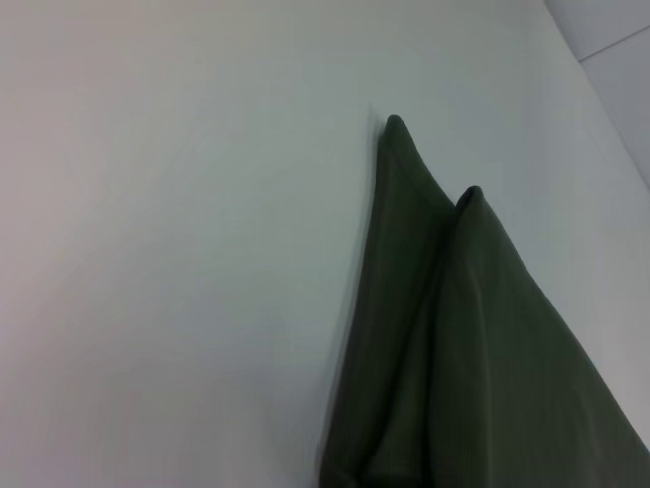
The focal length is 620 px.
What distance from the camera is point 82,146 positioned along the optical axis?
0.542ft

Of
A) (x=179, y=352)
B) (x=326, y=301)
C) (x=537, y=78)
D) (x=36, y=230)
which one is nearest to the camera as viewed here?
(x=36, y=230)

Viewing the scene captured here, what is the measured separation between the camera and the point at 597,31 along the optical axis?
0.910m

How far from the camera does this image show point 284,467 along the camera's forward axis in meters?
0.183

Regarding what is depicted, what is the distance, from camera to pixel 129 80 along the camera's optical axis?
0.187 metres

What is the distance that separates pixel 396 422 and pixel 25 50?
16.3 centimetres

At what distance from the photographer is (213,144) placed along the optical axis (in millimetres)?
208

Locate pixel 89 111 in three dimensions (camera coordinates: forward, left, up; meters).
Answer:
(0.171, 0.063, 0.038)

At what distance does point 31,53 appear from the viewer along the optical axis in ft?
0.535

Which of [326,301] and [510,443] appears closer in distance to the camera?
[326,301]

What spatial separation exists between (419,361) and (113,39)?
15.9cm

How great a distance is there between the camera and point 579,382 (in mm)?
418

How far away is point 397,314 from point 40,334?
151 mm

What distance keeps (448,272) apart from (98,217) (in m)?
0.175

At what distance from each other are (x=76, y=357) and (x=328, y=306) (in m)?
0.104

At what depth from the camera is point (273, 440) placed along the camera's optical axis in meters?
0.183

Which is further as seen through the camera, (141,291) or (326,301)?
(326,301)

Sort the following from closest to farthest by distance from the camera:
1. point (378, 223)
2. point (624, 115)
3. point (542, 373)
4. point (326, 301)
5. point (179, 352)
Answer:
point (179, 352) → point (326, 301) → point (378, 223) → point (542, 373) → point (624, 115)

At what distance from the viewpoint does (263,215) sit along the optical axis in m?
0.217

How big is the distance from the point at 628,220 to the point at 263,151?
747 millimetres

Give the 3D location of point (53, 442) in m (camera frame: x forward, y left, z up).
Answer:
(0.133, 0.056, -0.041)

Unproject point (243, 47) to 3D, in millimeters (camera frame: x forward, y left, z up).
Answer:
(243, 29, 79)

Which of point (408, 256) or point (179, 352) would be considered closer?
point (179, 352)
